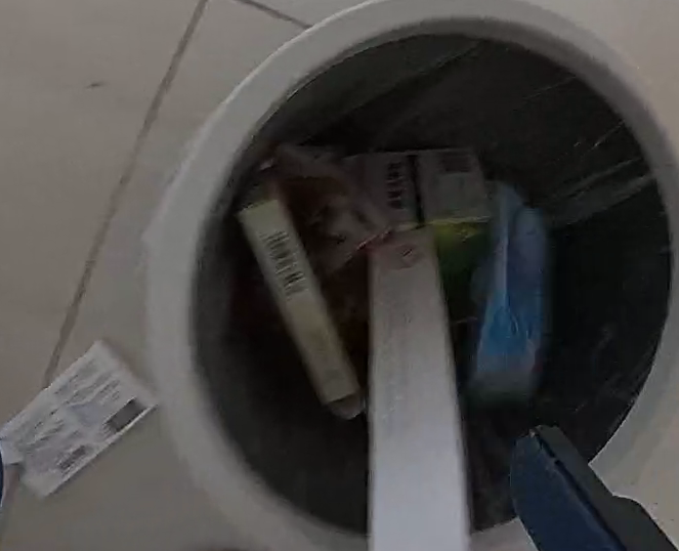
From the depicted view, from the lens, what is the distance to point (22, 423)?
45.0 cm

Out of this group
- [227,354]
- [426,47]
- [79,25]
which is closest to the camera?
[426,47]

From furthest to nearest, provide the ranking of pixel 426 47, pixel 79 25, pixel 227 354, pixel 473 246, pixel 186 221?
pixel 79 25, pixel 473 246, pixel 227 354, pixel 426 47, pixel 186 221

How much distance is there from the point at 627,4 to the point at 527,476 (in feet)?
1.721

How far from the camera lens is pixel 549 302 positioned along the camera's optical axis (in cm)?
34.3

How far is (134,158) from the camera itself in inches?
17.08

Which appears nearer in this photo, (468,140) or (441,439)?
(441,439)

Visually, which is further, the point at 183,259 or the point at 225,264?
the point at 225,264

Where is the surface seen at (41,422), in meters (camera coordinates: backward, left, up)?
(-0.452, 0.234, -0.120)

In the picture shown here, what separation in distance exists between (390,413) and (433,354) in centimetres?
3.7

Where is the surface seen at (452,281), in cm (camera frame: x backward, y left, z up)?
(-35.1, -6.3, -0.3)

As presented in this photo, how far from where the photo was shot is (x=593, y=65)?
22.5 cm

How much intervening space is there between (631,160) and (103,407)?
15.91 inches

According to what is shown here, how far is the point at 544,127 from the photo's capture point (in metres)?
0.294

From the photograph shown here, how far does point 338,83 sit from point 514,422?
193 millimetres

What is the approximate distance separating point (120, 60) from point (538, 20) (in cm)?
31.7

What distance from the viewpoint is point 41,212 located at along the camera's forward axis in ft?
1.398

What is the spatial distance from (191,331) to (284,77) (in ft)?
0.301

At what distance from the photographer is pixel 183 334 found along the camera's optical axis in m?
0.209

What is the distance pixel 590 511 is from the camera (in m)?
0.090

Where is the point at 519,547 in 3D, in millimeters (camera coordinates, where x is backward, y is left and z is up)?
(-256, -84, -121)

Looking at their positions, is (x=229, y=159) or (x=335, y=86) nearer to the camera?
(x=229, y=159)

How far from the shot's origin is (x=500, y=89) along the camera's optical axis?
275 mm
